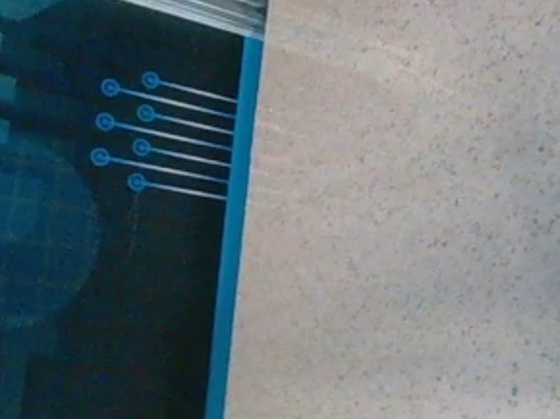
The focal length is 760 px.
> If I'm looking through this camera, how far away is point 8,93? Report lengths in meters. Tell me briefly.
About 0.755 meters from the camera.
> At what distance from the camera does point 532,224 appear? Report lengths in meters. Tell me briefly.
Estimated at 0.378 meters.
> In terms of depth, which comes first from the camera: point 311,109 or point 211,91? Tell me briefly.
Point 311,109 is nearer.
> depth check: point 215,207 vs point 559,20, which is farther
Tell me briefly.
Point 215,207 is deeper.
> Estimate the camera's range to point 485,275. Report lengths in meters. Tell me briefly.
0.405 meters, roughly.
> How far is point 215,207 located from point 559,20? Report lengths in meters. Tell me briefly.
Approximately 0.499 meters.
